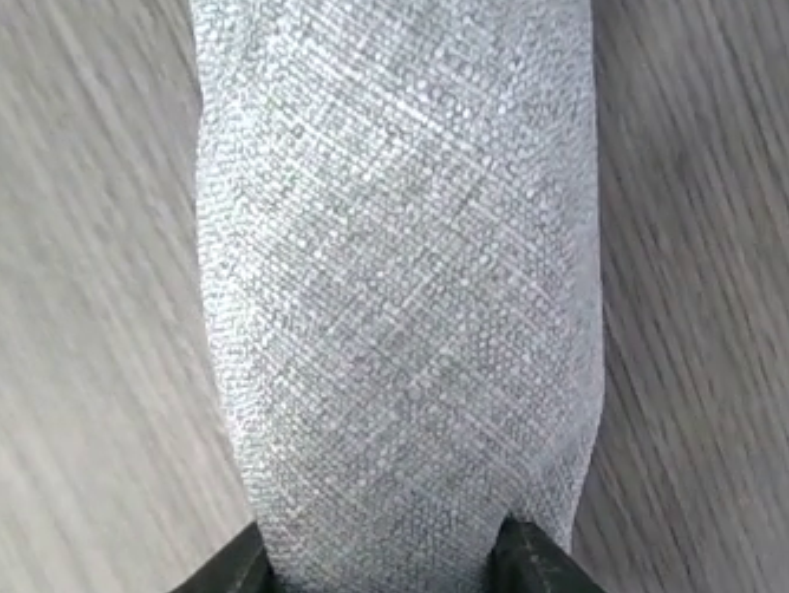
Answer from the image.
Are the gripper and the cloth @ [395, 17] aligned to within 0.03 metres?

nope

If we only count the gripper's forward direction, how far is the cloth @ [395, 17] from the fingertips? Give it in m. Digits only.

0.015

